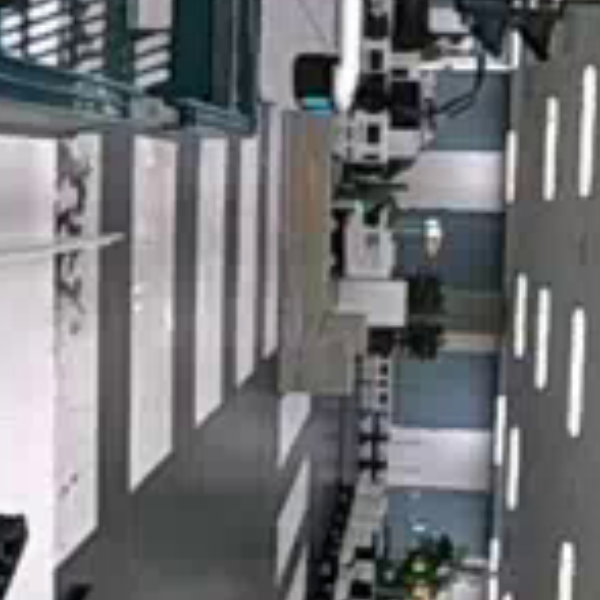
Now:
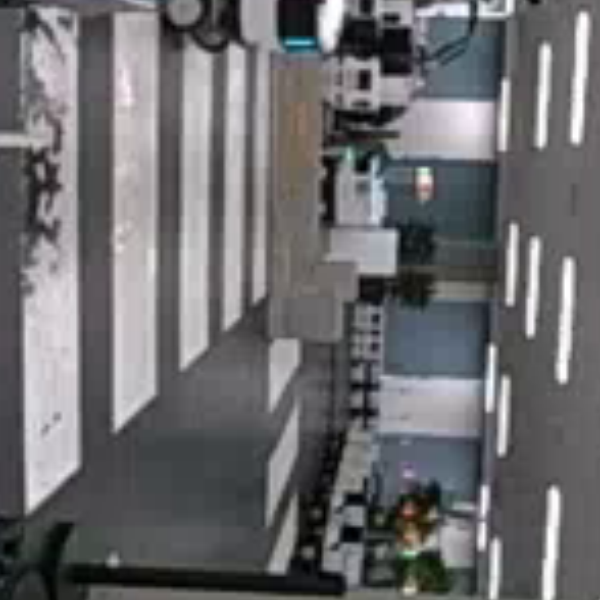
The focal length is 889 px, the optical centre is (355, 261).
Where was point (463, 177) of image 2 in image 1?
[470, 227]
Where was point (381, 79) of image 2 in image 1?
[390, 132]
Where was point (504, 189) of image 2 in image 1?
[511, 239]
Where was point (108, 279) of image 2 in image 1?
[126, 339]
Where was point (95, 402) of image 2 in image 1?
[113, 460]
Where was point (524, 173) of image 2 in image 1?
[532, 224]
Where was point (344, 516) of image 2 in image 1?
[354, 572]
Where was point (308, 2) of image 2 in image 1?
[324, 62]
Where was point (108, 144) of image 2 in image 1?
[128, 205]
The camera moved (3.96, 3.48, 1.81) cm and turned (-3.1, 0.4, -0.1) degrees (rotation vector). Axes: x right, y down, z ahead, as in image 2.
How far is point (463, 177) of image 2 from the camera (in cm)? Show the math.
Same point in image 1: (470, 227)
Lens distortion: small
Without the rotation = (470, 227) rotated by (3.1, -0.4, 0.1) degrees = (464, 179)
Disparity in y = 179 - 177 = 2 px, too small to triangulate
Estimated depth: about 1251.8 cm
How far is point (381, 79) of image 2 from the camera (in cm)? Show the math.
Same point in image 1: (390, 132)
Lens distortion: small
Without the rotation = (390, 132) rotated by (3.1, -0.4, 0.1) degrees = (384, 83)
Disparity in y = 83 - 79 = 4 px, too small to triangulate
Estimated depth: about 962.6 cm
